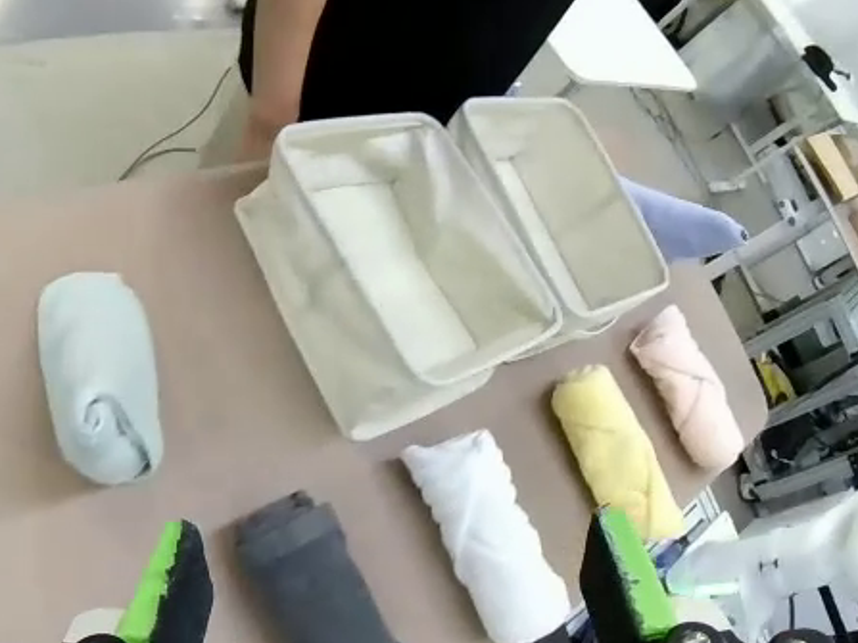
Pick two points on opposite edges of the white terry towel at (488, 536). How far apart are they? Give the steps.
Real size ≈ 8.1 cm
Opposite edges: (451, 554), (527, 518)
Size in pixels = sqrt((527 - 451)^2 + (554 - 518)^2) = 84 px
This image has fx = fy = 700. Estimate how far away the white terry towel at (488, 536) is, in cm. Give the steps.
Distance = focal length * real size / size in pixels = 700 * 8.1 / 84 = 67.5 cm
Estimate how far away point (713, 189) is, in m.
3.613
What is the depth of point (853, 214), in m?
2.127
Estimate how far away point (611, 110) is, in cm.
334.2
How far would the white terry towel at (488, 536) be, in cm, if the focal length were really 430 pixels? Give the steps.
Distance = focal length * real size / size in pixels = 430 * 8.1 / 84 = 41.5 cm
